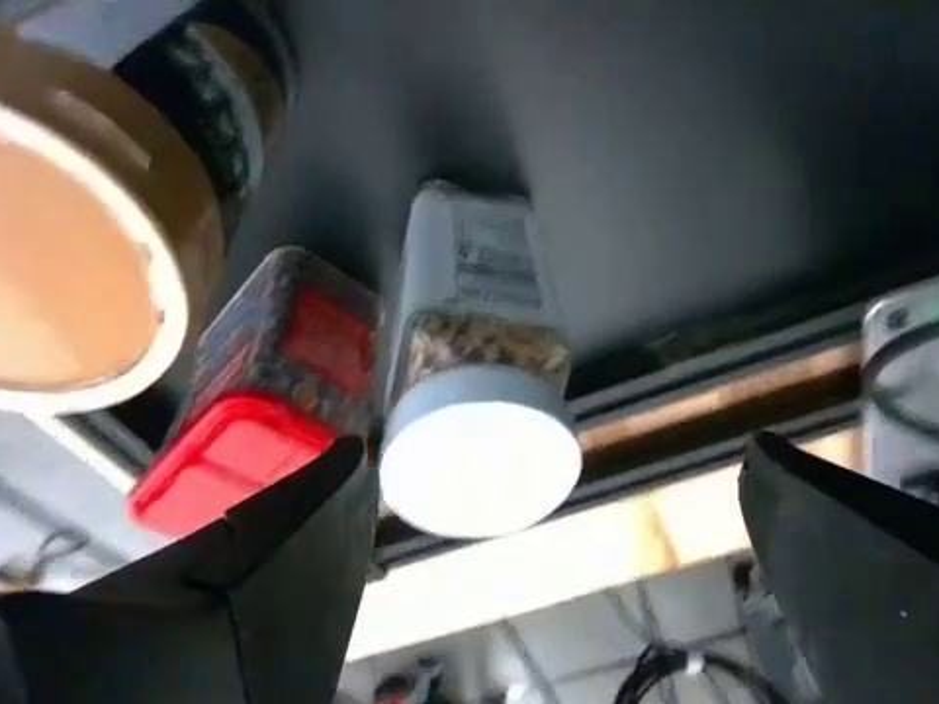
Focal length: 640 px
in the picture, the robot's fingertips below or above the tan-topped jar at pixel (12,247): below
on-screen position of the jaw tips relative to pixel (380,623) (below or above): above
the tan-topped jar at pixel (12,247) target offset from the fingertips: left 9.8 centimetres, then up 3.6 centimetres, then forward 1.8 centimetres
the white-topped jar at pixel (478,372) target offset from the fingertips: left 1.5 centimetres, then up 0.0 centimetres, then forward 4.8 centimetres
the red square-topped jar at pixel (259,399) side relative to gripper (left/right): left
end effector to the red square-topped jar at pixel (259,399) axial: 6.6 centimetres
